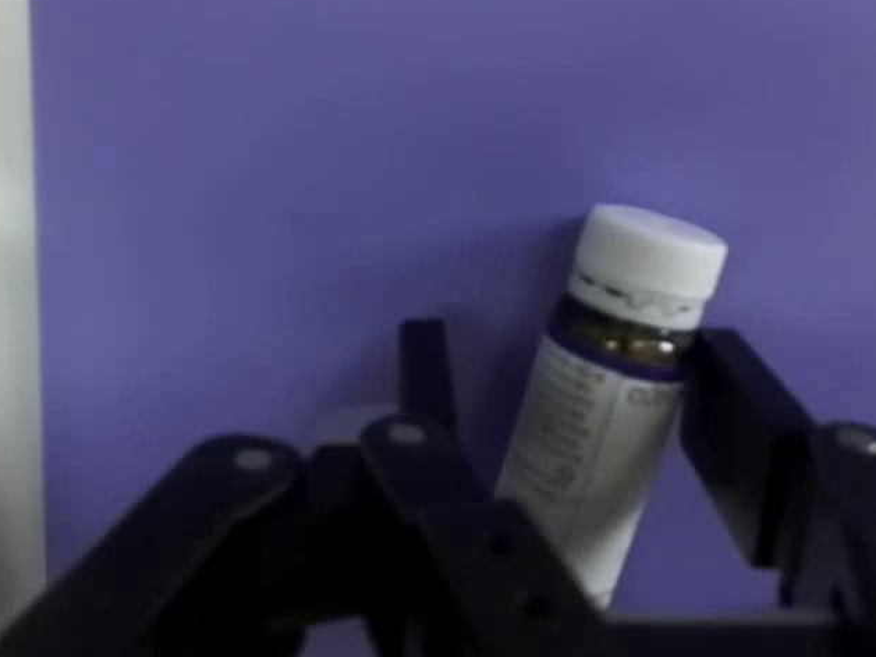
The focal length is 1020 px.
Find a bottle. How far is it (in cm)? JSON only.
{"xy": [602, 396], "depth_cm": 15.8}
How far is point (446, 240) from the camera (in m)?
0.174
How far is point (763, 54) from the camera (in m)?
0.165
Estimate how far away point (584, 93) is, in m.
0.167
